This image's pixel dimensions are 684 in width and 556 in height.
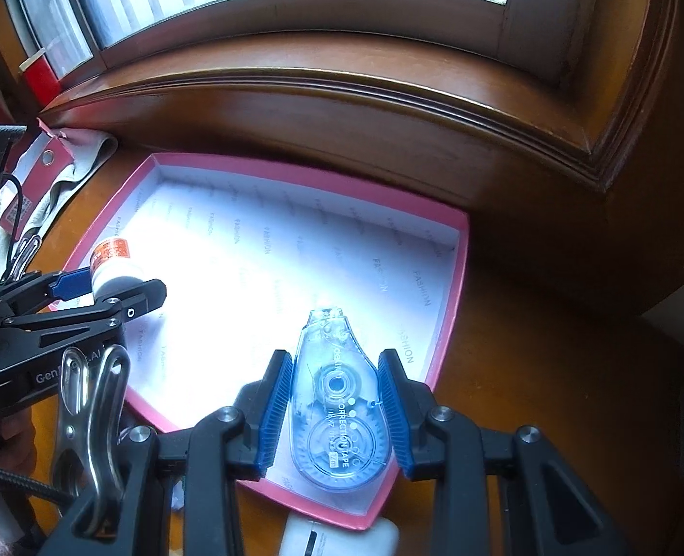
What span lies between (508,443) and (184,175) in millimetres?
289

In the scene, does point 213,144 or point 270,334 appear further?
point 213,144

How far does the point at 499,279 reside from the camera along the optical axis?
0.173 metres

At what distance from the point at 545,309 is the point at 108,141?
525 mm

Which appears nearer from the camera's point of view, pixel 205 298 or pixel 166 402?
pixel 166 402

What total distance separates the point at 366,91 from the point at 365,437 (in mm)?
157

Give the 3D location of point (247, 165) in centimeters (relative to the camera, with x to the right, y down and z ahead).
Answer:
(-6.9, -8.3, 20.1)

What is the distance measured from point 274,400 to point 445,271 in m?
0.128

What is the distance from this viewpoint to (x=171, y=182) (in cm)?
24.2

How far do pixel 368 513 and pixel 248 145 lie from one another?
0.243 metres

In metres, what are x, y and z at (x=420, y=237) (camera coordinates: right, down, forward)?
(0.050, -0.026, 0.188)

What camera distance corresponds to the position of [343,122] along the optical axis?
149mm

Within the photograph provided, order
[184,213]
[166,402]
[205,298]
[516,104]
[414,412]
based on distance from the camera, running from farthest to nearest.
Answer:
[184,213]
[205,298]
[166,402]
[516,104]
[414,412]

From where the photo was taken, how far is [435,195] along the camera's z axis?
0.529 ft

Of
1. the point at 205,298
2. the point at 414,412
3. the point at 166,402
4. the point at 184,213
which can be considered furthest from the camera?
the point at 184,213

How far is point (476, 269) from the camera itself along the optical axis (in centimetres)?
17.8

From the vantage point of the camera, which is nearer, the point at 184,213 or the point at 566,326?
the point at 566,326

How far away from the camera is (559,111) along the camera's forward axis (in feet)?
0.367

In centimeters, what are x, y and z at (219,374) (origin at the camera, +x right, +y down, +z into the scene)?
(-7.0, 5.5, 15.5)

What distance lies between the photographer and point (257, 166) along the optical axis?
0.653 feet

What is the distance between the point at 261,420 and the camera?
76 millimetres

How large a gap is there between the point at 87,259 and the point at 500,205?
309 mm

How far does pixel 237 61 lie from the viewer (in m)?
0.165
